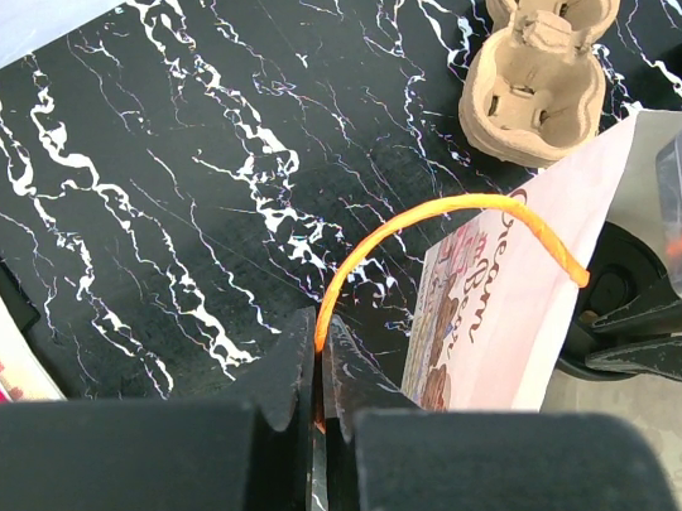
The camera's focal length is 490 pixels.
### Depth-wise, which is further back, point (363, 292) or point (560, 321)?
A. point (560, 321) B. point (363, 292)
B

